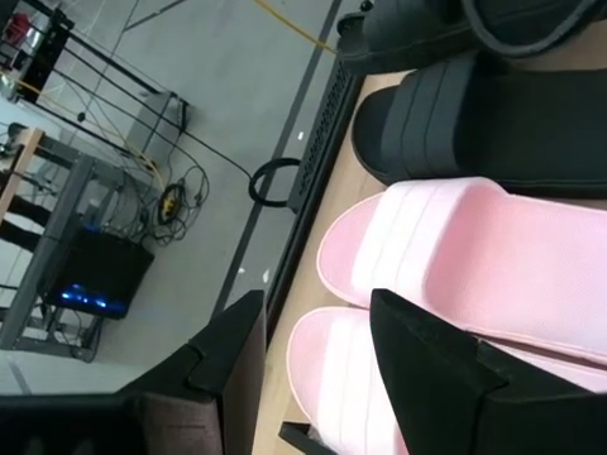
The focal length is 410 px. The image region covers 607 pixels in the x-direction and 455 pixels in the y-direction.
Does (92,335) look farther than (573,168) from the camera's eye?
Yes

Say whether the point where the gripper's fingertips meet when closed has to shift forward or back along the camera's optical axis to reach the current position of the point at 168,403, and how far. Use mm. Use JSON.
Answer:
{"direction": "back", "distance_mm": 71}

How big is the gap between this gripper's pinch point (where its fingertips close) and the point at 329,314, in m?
0.189

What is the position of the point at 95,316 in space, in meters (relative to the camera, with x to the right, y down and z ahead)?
(-1.362, 0.583, 2.575)

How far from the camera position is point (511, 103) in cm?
28.9

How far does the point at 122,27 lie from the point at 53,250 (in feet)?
10.861

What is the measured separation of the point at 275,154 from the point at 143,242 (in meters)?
1.127

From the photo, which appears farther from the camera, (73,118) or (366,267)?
(73,118)

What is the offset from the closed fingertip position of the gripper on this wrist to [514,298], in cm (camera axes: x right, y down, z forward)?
(11.6, 2.0, 12.9)

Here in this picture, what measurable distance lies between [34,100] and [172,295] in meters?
1.492

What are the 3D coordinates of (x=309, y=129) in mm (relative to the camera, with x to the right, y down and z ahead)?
(24, -483, 2030)

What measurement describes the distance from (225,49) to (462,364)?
310.7 centimetres

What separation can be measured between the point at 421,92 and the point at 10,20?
2724 millimetres

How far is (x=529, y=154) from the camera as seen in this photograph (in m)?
0.270

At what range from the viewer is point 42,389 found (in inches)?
110.57

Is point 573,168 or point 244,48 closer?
point 573,168

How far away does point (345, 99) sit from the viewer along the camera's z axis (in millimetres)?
625

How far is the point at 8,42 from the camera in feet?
7.109

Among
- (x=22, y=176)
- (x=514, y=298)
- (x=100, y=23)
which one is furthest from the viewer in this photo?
(x=100, y=23)

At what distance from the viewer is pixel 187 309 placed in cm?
214.0

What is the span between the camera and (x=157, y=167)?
285.8cm

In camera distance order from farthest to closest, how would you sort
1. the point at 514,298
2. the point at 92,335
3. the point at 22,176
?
the point at 92,335, the point at 22,176, the point at 514,298

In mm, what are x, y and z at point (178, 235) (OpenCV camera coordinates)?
(-752, 49, 2418)

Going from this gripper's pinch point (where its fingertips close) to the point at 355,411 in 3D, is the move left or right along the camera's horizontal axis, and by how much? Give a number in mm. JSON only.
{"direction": "right", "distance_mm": 28}

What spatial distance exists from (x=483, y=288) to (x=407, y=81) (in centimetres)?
16.8

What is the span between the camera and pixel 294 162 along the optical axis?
1.682 m

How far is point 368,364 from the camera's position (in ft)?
0.813
